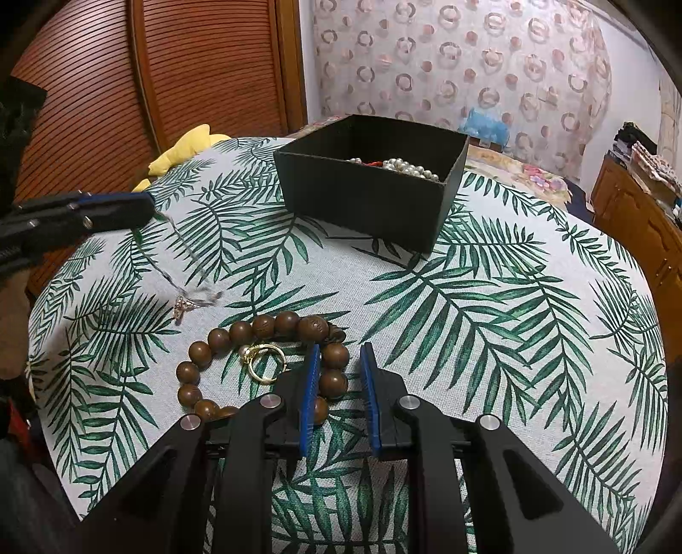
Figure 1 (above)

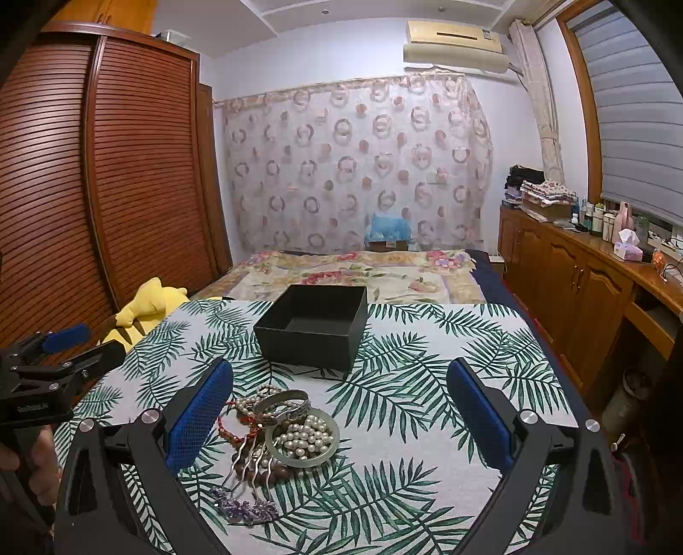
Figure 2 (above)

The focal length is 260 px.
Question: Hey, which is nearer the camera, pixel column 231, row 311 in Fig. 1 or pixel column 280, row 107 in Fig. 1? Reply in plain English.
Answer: Going with pixel column 231, row 311 in Fig. 1.

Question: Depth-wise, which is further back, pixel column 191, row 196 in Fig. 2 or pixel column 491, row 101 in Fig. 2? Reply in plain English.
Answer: Pixel column 491, row 101 in Fig. 2 is farther.

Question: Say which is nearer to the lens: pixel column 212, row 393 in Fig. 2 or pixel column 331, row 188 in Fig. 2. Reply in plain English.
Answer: Going with pixel column 212, row 393 in Fig. 2.

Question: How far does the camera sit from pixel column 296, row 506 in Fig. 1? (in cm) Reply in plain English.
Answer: That's 8.4cm.

